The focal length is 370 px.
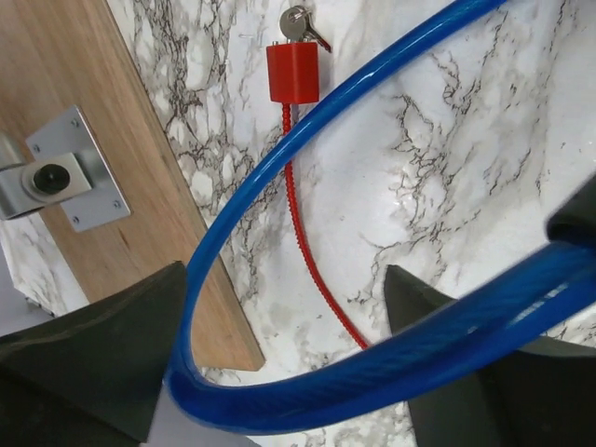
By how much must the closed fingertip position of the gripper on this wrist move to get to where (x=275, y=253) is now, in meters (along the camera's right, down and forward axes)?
(-0.013, 0.001, 0.137)

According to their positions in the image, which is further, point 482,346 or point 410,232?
point 410,232

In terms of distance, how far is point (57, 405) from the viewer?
71 mm

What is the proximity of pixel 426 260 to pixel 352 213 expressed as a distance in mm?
55

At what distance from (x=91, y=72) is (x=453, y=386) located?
0.318 metres

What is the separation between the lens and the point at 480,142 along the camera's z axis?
0.628ft

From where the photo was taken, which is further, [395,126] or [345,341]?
[345,341]

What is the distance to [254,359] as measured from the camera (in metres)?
0.334

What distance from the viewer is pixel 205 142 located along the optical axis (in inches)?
10.74

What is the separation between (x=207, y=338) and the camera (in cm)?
35.0

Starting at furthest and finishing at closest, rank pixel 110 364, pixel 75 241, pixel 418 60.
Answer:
pixel 75 241
pixel 418 60
pixel 110 364

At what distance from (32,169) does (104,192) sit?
5.5 cm

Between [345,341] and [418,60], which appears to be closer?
[418,60]

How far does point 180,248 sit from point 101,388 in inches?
9.31

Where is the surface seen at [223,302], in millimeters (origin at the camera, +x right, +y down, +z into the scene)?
(-67, 65, 317)

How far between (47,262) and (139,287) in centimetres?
44.2

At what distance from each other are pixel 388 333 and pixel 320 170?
0.129 m

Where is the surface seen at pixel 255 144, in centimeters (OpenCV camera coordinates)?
(-3.1, -5.8, 25.4)

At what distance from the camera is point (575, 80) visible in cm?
16.4

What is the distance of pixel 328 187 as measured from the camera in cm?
24.2

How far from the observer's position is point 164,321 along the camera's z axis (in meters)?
0.125

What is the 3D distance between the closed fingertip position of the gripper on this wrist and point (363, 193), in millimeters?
104

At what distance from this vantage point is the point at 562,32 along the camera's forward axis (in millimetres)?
160

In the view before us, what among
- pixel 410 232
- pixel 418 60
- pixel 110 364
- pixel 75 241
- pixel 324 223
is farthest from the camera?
pixel 75 241

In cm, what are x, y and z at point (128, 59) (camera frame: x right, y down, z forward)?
(-12.9, -12.6, 27.0)

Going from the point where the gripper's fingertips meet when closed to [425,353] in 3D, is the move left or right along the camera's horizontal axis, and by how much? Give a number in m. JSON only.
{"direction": "right", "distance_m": 0.034}

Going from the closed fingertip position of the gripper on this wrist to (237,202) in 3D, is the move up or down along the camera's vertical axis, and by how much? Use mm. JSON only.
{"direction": "up", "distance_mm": 32}
